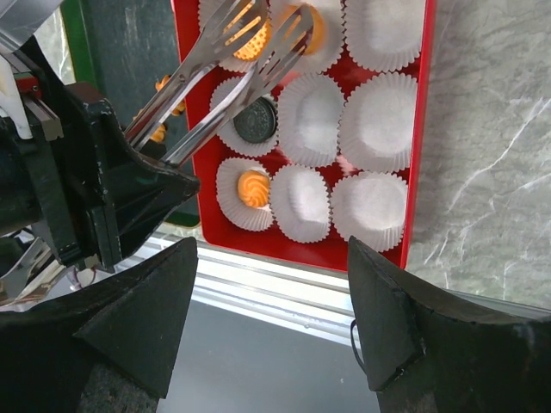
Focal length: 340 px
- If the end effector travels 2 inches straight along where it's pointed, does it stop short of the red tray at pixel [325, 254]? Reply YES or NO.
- YES
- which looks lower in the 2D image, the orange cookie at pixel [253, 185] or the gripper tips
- The gripper tips
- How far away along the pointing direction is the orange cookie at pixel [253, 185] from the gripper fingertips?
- 16.4 centimetres
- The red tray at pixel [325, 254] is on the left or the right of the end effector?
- Right
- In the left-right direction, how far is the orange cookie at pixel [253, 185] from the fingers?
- Left: 2.6 centimetres
